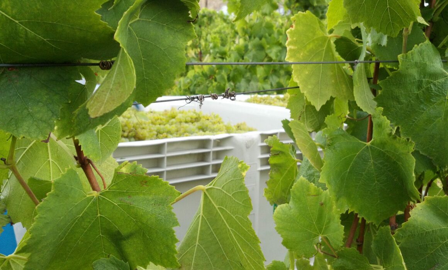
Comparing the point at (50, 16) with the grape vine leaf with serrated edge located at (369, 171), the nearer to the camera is the point at (50, 16).
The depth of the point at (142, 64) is 663 mm.
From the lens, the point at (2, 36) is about 629 mm away.
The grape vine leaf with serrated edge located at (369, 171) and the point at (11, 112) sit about 500 mm from each other.
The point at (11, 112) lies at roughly 649 mm from the camera.
